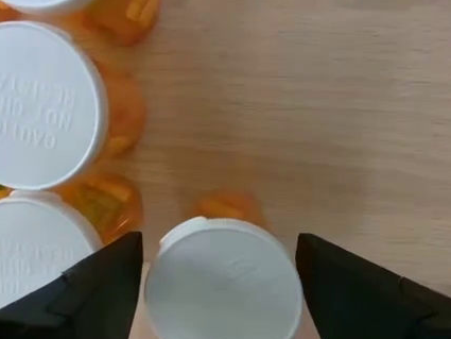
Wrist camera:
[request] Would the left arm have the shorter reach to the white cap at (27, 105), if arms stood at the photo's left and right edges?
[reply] yes
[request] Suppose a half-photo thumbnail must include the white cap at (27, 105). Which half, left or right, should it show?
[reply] left
